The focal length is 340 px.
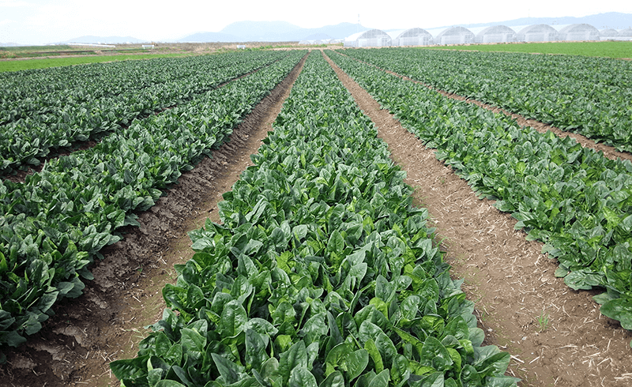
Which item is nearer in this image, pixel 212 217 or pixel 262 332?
pixel 262 332

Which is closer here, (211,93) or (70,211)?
(70,211)

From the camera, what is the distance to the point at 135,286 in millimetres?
5164

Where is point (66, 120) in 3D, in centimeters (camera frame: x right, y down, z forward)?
(-861, -252, 1159)

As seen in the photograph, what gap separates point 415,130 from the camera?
11672mm

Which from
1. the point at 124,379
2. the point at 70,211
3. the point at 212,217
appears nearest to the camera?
the point at 124,379

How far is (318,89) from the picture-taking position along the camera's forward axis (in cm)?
1812

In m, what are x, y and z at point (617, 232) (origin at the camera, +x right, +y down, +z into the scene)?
(3.98, 0.52, 4.43)

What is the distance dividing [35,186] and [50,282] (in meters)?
2.82

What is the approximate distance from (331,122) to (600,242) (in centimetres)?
766

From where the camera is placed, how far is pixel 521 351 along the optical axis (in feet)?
13.1

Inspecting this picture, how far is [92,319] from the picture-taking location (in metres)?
4.35

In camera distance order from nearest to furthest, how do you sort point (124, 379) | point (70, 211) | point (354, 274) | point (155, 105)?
point (124, 379), point (354, 274), point (70, 211), point (155, 105)

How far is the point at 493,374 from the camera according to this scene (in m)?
2.67

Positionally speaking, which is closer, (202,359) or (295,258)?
(202,359)

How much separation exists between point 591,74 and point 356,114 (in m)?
18.1

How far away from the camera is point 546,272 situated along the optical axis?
195 inches

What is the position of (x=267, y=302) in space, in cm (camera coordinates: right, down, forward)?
(-49, 109, 337)

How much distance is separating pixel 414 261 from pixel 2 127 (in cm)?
1308

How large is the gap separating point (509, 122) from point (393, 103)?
20.7 ft

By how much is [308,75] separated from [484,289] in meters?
23.3

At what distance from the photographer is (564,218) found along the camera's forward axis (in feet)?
16.5

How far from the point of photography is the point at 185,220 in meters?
7.14
